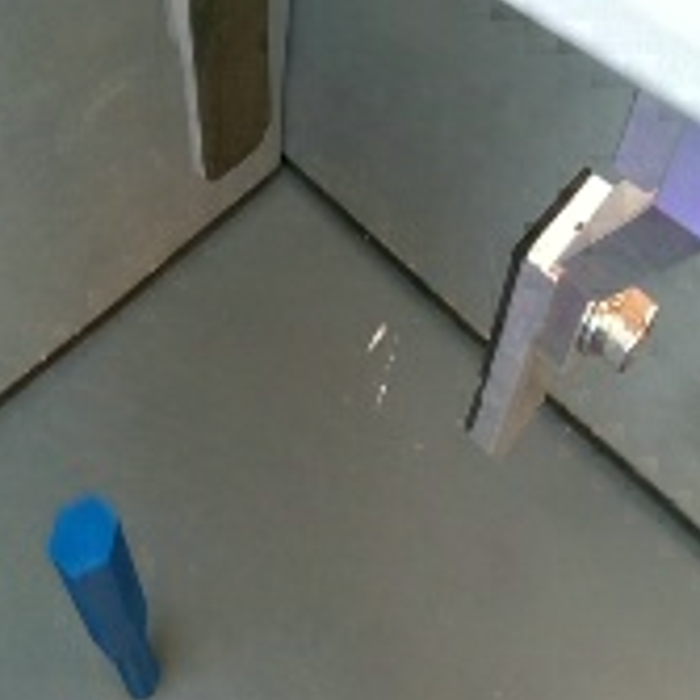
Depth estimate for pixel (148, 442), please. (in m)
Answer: 0.338
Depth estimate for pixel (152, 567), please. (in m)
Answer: 0.304
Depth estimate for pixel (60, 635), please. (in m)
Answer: 0.286
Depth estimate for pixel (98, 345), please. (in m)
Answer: 0.367
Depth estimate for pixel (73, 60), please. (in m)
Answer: 0.361
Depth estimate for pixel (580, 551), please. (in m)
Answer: 0.322
